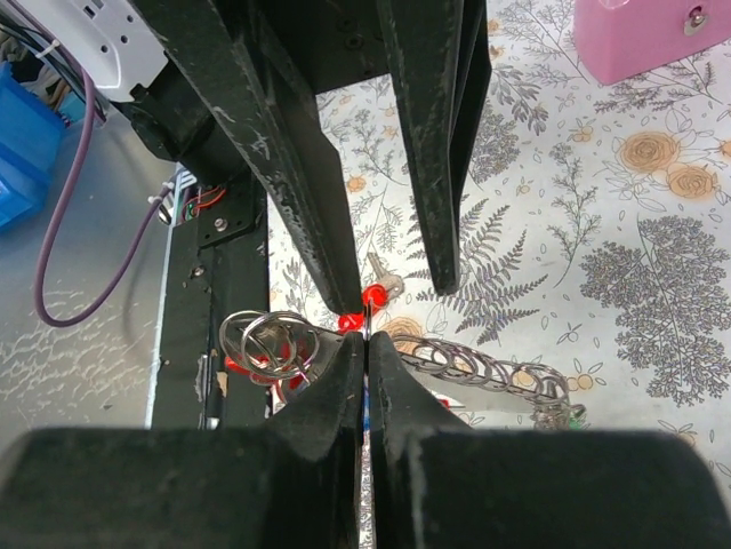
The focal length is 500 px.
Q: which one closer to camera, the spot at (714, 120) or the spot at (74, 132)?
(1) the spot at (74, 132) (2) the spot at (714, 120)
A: (2)
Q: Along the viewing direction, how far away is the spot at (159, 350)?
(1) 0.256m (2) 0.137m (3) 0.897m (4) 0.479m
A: (4)
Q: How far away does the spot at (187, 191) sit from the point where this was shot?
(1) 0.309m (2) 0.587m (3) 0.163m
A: (2)
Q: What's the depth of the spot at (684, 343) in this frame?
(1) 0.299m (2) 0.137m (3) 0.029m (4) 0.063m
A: (1)
